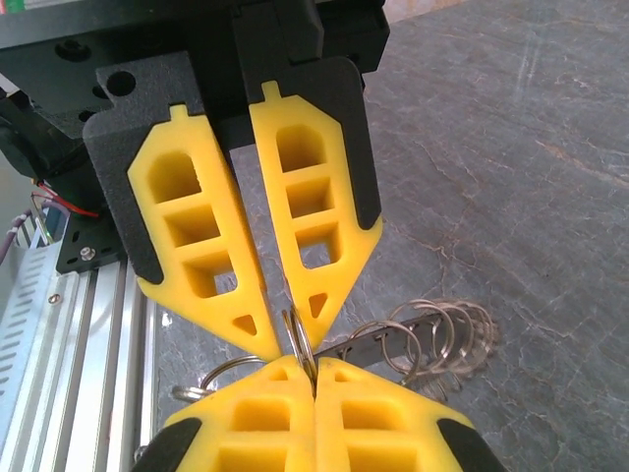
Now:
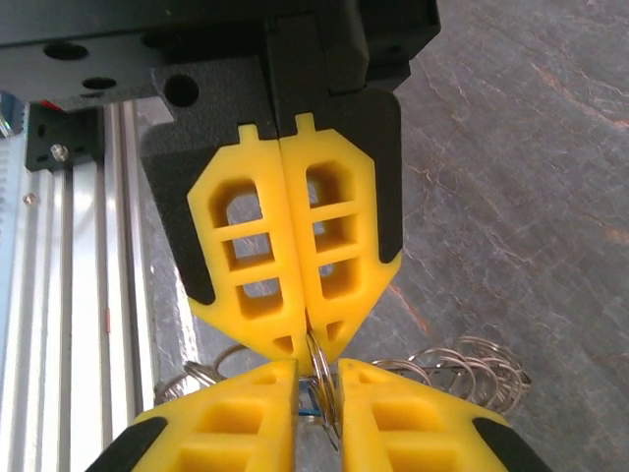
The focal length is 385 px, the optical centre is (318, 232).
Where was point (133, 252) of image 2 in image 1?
[143, 347]
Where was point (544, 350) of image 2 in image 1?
[613, 447]
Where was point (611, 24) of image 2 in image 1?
[608, 100]
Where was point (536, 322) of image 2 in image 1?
[593, 409]
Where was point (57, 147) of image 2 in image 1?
[86, 250]
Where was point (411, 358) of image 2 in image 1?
hidden
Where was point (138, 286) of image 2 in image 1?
[144, 383]
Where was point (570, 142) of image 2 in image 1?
[591, 207]
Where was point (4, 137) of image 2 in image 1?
[44, 245]
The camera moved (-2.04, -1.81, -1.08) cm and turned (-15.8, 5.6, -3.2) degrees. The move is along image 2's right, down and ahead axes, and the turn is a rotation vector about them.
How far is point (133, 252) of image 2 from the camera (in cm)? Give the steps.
Same point in image 1: (143, 347)
Lens distortion: small
Corrected for the turn = (143, 347) rotated by (15.8, -5.6, 3.2) degrees = (100, 230)
Disparity in x = 100 - 133 = -33 px
Pixels from centre = 100 - 318 = -218 px
Depth = (focal length * move right - pixels from centre * move ahead) / disparity = (385 * (-2.04) - (-218) * (-1.08)) / (-33) = (-785.4 - 235.44) / (-33) = -1020.84 / (-33) = 30.9 cm
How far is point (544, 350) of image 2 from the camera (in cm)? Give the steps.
Same point in image 1: (613, 447)
Lens distortion: small
Corrected for the turn = (613, 447) rotated by (15.8, -5.6, 3.2) degrees = (524, 327)
Disparity in y = 327 - 350 = -23 px
Pixels from centre = 327 - 232 = 95 px
Depth = (focal length * move down - pixels from centre * move ahead) / disparity = (385 * (-1.81) - 95 * (-1.08)) / (-23) = (-696.85 - (-102.6)) / (-23) = -594.25 / (-23) = 25.8 cm
